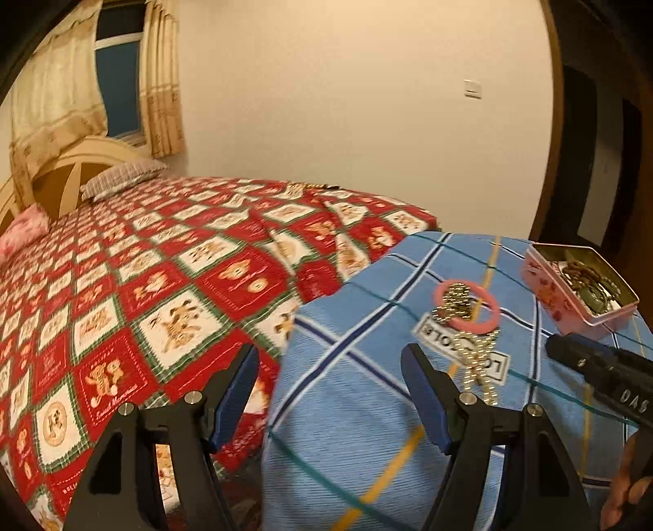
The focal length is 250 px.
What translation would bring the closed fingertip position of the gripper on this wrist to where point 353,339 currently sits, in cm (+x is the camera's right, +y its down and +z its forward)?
(1.8, 0.8, 5.1)

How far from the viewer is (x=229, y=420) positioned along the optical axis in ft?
0.238

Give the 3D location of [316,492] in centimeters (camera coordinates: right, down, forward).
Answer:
(-0.7, 11.4, 10.1)

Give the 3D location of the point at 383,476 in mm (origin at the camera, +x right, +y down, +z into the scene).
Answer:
(30, 109, 108)

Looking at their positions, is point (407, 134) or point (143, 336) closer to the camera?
point (143, 336)

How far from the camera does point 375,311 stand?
0.213 metres

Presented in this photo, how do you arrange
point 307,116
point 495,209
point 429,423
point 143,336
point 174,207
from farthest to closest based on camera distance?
point 307,116 > point 495,209 > point 174,207 > point 143,336 > point 429,423

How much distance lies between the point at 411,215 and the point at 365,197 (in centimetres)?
11.6

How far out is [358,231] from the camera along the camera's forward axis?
37.9cm

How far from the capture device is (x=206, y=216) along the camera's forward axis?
19.34 inches

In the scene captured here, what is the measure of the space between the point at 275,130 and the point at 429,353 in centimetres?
183.0

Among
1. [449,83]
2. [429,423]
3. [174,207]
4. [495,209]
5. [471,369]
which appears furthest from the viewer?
[495,209]

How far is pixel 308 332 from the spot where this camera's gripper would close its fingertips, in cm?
6.0

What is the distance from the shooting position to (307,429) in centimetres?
13.4

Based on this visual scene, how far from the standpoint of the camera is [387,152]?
1.267 meters

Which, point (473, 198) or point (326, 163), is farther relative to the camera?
point (326, 163)

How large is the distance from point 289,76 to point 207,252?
1.618 meters

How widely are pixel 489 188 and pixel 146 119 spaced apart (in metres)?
2.314

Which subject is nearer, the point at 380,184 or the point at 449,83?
the point at 449,83

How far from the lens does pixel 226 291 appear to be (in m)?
0.257

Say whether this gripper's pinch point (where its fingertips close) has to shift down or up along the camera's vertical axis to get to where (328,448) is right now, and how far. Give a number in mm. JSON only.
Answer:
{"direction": "down", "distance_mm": 62}

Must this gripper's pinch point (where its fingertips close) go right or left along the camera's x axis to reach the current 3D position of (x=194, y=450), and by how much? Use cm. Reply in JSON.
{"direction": "left", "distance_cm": 3.6}

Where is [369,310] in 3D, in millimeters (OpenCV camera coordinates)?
(34, 24, 213)

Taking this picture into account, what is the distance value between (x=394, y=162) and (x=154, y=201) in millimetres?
1208

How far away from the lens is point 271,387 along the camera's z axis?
0.184 meters

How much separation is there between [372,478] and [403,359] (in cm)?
7.3

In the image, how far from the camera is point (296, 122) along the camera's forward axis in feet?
4.696
